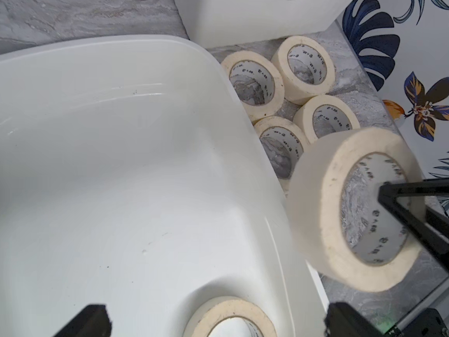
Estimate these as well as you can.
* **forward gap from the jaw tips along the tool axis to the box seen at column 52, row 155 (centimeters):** 24.6
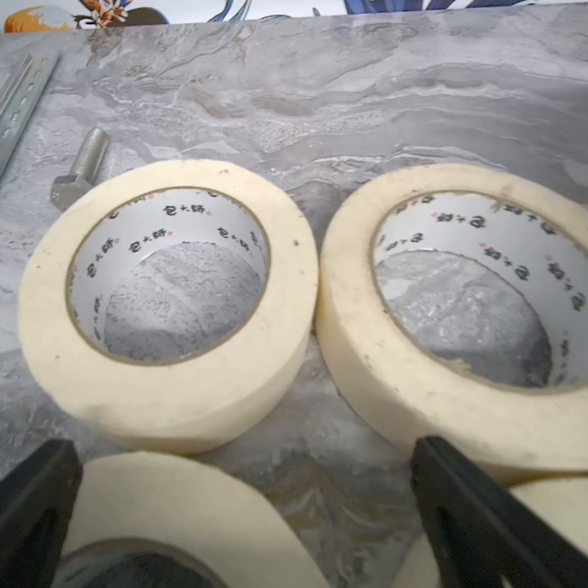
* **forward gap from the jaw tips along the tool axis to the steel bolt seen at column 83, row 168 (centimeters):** 15.7
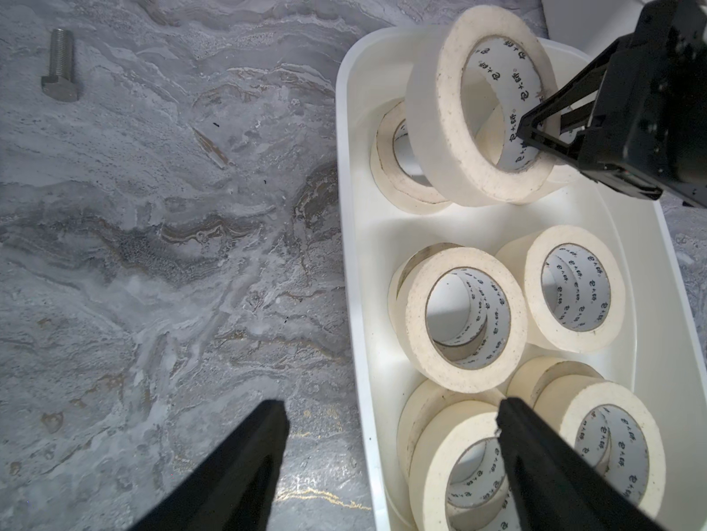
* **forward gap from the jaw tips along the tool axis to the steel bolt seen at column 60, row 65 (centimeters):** 24.9
